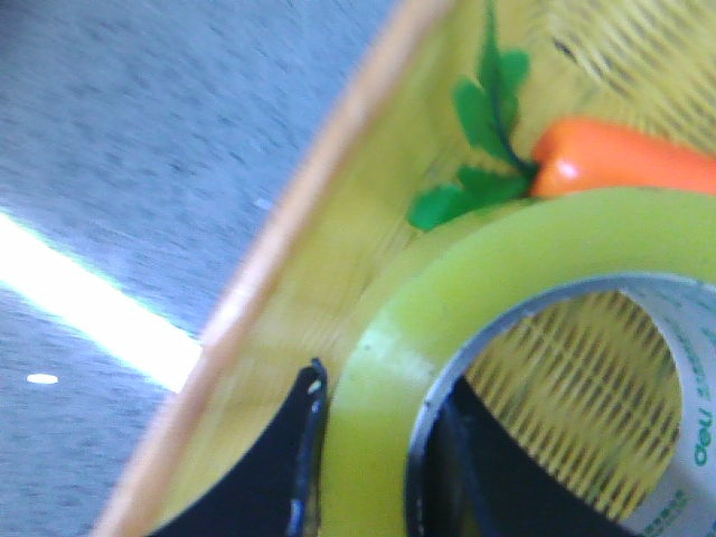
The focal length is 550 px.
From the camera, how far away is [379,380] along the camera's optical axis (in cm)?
9.0

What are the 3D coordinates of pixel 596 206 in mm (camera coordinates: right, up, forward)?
(39, 8, 91)

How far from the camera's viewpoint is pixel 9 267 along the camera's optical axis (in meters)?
0.223

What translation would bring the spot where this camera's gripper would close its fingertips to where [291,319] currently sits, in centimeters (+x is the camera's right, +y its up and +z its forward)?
(-2.4, 1.1, 6.6)

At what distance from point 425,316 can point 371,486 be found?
0.029 m

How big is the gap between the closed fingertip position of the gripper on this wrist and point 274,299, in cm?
6.3

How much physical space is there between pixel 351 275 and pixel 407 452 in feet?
0.390

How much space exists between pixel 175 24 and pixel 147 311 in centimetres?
12.0

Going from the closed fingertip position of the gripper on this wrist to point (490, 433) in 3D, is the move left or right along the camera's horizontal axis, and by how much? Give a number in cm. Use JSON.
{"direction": "right", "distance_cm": 1.9}

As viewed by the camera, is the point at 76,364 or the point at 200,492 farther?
the point at 76,364

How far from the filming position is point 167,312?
0.741 ft

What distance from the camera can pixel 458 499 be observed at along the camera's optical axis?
0.075 m

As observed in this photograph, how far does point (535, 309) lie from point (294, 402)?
44 millimetres

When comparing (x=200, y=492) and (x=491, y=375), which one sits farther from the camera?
(x=491, y=375)

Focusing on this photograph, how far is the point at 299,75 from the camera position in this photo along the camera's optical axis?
0.232 metres

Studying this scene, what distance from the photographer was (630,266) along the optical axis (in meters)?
0.092

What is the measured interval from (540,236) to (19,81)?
0.227 meters

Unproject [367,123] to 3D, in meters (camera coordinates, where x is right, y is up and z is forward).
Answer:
(0.002, 0.041, 0.167)

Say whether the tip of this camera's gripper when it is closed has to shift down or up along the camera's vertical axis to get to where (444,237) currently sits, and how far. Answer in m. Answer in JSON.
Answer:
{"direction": "up", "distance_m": 0.035}

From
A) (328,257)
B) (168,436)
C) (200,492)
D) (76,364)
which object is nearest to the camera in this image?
(200,492)

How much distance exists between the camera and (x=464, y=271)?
90 mm

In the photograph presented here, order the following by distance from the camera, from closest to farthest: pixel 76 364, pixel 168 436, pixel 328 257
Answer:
pixel 168 436 → pixel 328 257 → pixel 76 364

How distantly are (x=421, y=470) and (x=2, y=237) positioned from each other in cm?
20.8

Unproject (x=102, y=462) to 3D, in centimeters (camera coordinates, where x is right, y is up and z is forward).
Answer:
(-10.5, -8.3, 22.3)

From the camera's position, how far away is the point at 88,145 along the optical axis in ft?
0.742

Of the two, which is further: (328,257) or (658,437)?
(658,437)

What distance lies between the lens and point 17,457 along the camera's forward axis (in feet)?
0.727
